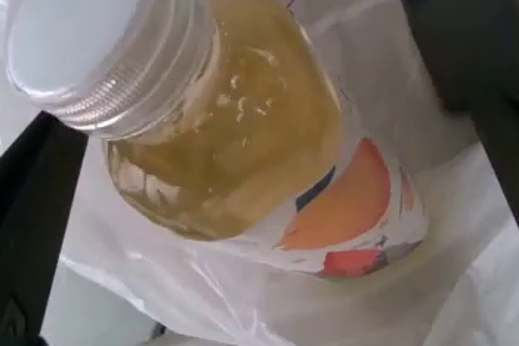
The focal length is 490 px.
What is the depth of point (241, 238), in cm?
12.5
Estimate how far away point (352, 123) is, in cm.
13.7
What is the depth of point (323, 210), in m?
0.131
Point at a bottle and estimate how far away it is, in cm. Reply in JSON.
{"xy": [169, 65], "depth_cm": 9.0}
